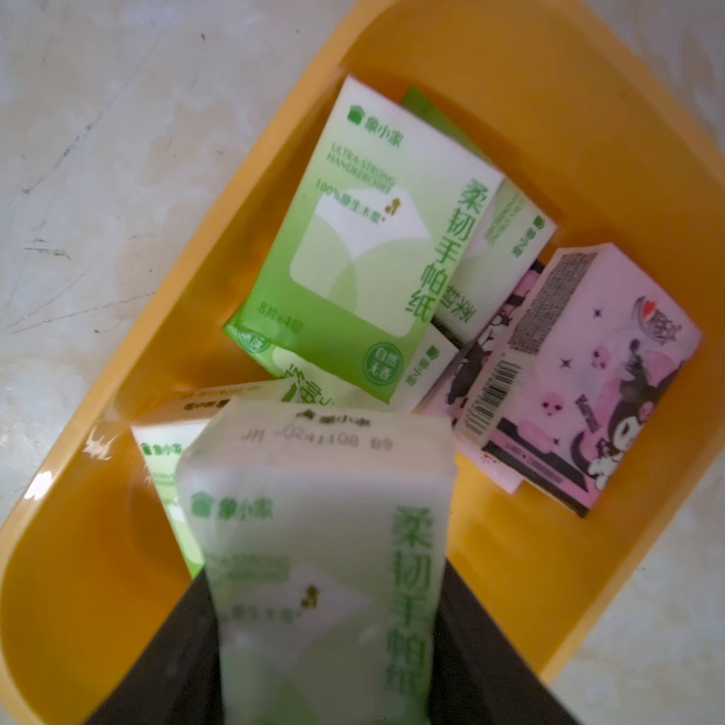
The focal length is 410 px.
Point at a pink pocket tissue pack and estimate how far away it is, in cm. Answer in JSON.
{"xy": [577, 376], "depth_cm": 13.3}
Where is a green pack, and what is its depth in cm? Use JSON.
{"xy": [396, 192], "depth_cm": 12.1}
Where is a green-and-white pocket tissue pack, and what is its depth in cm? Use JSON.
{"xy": [315, 492], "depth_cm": 7.1}
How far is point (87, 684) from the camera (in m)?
0.13
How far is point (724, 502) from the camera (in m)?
0.21
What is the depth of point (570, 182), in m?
0.15
